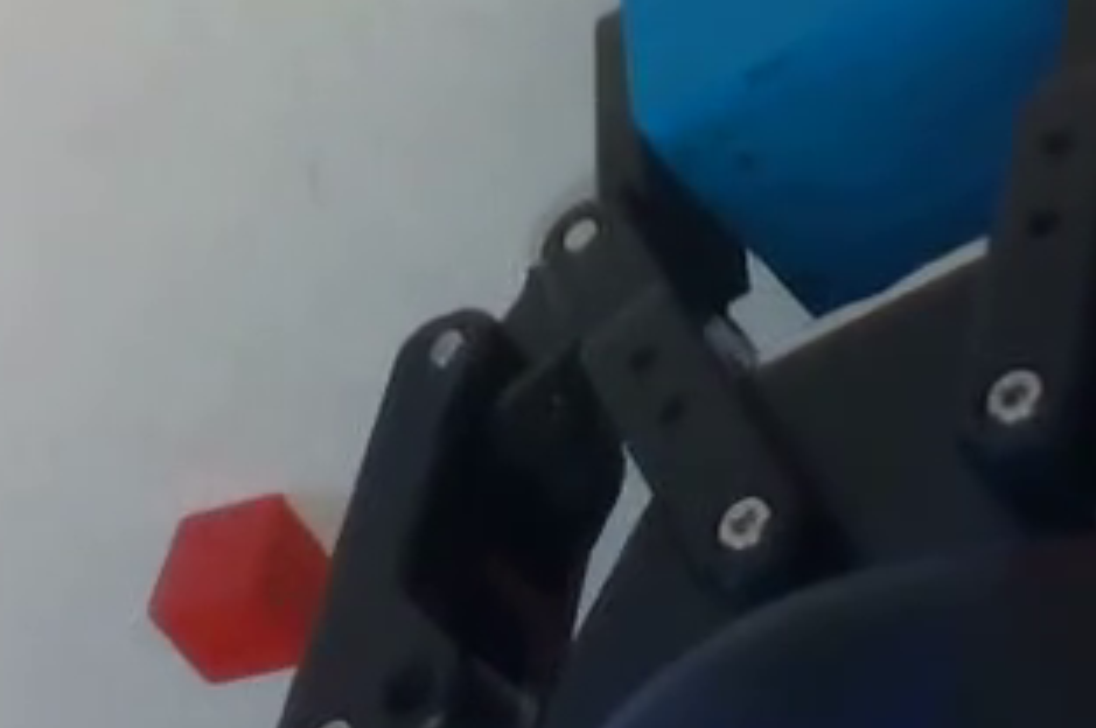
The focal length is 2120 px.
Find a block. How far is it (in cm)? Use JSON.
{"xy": [239, 579], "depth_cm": 48.7}
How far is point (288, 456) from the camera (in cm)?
49.4
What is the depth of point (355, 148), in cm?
43.3
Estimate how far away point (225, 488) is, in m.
0.504
